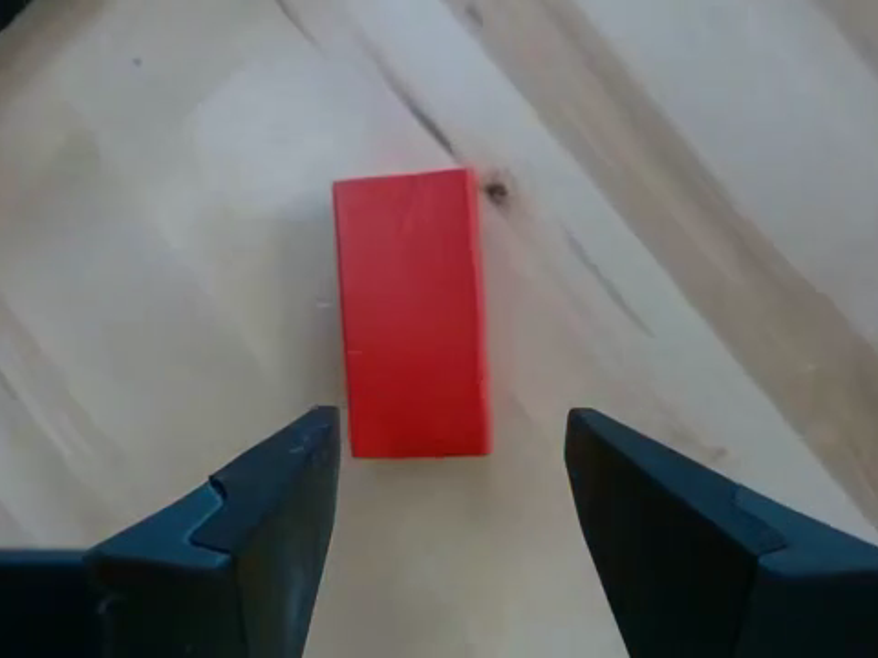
Along the gripper's pointing direction, how far is the fingertip plane from the red bar block? I need it in millimetres. 23 mm
Is the red bar block on the gripper's right or left side? left
